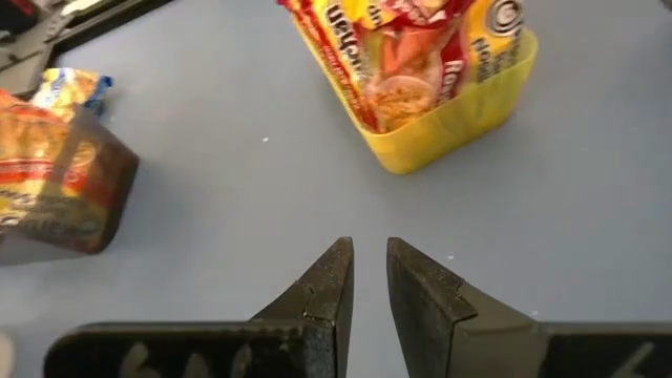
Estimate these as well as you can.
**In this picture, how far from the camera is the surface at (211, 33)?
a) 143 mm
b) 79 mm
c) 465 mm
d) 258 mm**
c)

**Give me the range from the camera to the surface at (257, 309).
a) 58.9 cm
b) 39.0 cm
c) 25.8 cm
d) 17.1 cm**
c)

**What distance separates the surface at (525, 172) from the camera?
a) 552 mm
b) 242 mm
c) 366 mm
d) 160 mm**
b)

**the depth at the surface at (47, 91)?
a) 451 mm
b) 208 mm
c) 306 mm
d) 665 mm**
a)

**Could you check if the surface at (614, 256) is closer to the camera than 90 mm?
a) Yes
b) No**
b)

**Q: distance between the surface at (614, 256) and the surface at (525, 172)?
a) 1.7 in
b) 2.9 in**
b)

